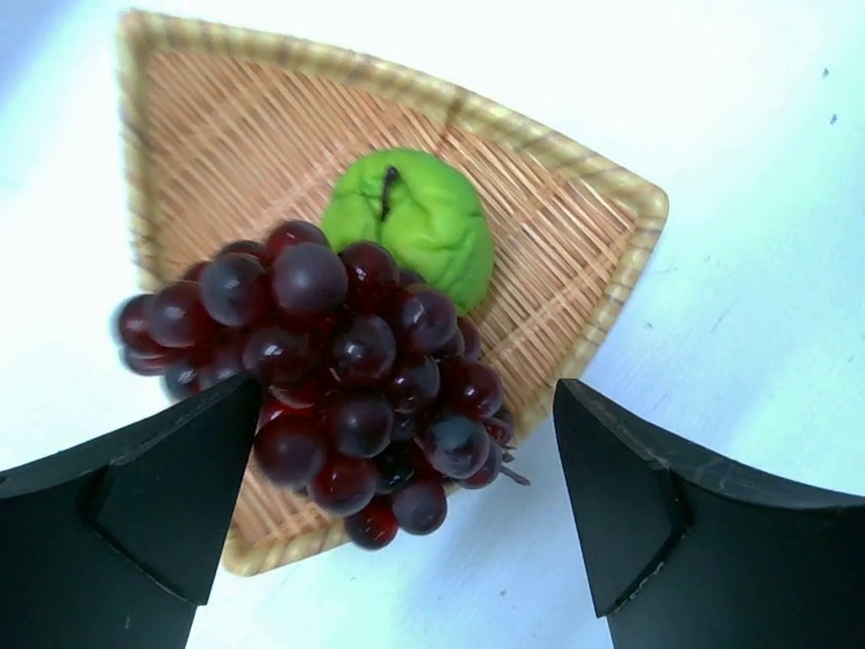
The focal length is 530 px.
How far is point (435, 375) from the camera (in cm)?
16.0
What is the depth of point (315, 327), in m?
0.145
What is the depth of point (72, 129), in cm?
26.6
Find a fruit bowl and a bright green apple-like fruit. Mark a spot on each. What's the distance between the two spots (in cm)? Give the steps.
Fruit bowl: pixel (596, 202), depth ~ 21.7 cm
Bright green apple-like fruit: pixel (412, 223), depth ~ 18.1 cm
Offset across the image ~ 7.6 cm
Depth offset = 21.7 - 18.1 = 3.6 cm
Distance = sqrt(offset across the image**2 + depth offset**2) = sqrt(7.6**2 + 3.6**2) = 8.4 cm
